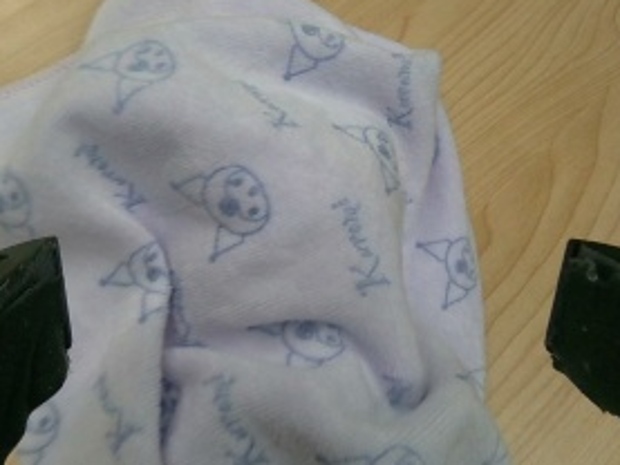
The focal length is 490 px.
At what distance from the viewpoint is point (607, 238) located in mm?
245

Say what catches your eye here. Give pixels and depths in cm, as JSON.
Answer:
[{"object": "crumpled towel", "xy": [254, 255], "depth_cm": 13.5}]

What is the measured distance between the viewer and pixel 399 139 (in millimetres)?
184

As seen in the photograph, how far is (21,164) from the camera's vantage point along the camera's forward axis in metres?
0.134

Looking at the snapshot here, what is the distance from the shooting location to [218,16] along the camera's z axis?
0.160m

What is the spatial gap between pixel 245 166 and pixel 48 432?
96mm

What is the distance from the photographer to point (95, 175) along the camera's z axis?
0.139 meters

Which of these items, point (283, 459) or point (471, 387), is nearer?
point (283, 459)

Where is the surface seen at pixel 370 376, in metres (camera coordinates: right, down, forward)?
(0.017, 0.041, 0.141)

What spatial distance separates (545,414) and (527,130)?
135 mm

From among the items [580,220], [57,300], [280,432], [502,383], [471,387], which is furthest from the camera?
[580,220]

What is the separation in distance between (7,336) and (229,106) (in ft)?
0.299

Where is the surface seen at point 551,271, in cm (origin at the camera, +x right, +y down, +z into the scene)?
(10.9, 1.8, 23.2)

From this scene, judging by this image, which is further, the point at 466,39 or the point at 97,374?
the point at 466,39

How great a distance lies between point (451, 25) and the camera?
267 millimetres

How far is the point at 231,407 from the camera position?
0.122 metres

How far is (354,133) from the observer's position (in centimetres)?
15.8

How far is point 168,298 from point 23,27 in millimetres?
158
